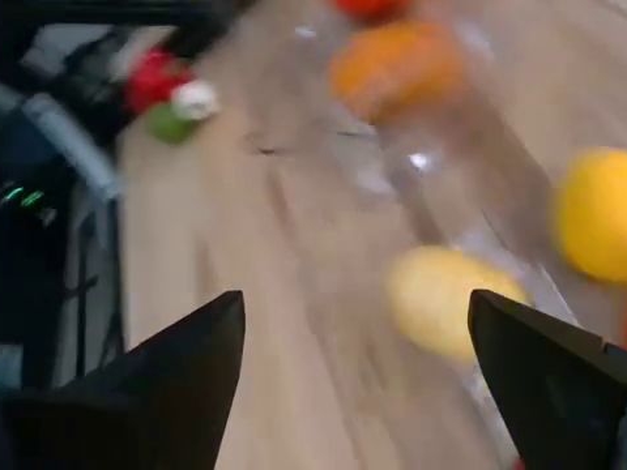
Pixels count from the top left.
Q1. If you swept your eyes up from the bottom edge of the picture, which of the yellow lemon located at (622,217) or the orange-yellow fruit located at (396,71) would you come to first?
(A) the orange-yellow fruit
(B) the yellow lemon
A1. (B) the yellow lemon

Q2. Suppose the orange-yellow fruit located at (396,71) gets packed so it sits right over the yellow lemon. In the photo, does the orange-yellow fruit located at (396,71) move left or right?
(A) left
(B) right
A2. (B) right

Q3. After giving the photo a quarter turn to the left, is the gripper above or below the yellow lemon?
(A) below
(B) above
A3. (A) below

